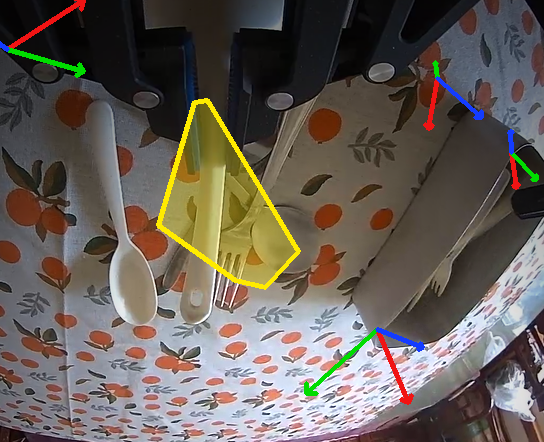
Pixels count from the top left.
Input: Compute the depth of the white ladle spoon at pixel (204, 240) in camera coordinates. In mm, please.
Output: 137 millimetres
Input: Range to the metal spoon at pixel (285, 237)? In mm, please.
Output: 217 millimetres
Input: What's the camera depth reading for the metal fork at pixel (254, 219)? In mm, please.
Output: 209 millimetres
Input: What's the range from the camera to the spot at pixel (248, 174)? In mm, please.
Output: 189 millimetres
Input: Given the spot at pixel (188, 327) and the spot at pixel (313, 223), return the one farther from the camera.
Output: the spot at pixel (188, 327)
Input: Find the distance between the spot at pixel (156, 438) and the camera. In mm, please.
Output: 453 millimetres
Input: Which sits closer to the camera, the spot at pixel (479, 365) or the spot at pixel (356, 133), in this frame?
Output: the spot at pixel (356, 133)
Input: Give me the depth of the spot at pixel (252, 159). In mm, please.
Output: 183 millimetres
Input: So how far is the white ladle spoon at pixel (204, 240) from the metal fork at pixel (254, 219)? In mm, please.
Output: 74 millimetres
